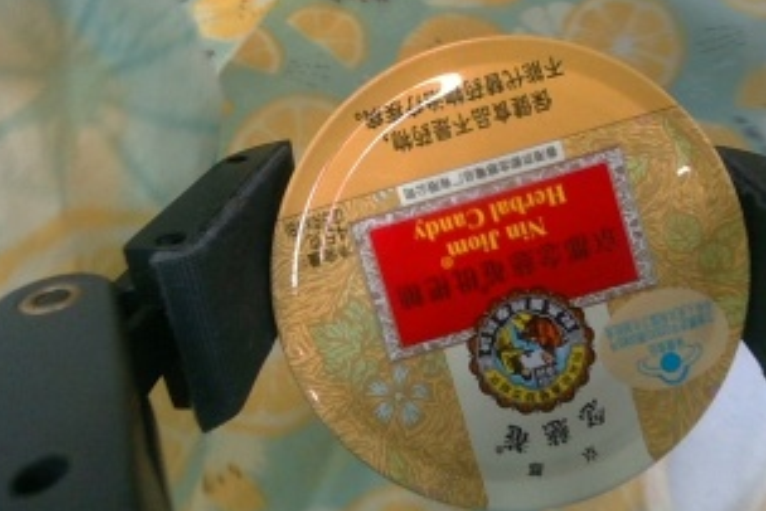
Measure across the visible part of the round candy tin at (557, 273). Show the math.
Real size: about 6.4 cm
Edge pixels: (273, 273), (747, 273)
Apparent size = 747 - 273 = 474 px
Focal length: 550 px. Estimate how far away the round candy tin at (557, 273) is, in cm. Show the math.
Distance from the camera = focal length * real size / apparent size = 550 * 6.4 / 474 = 7.4 cm
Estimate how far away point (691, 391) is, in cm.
7.4
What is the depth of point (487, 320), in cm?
7.3
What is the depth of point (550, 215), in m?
0.07
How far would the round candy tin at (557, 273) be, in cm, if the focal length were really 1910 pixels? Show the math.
Distance from the camera = focal length * real size / apparent size = 1910 * 6.4 / 474 = 25.8 cm
